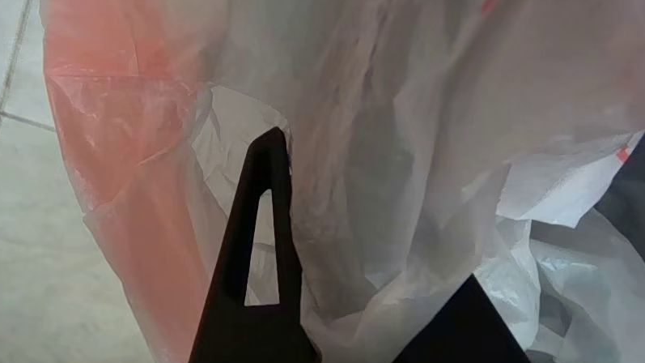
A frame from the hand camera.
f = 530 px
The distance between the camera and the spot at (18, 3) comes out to 11.5 inches.
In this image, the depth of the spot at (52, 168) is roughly 13.7 inches.
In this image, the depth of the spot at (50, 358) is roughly 17.0 inches.
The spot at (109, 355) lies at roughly 17.6 inches from the camera.
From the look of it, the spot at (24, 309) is 15.8 inches from the camera.
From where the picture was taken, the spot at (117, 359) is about 17.8 inches away.
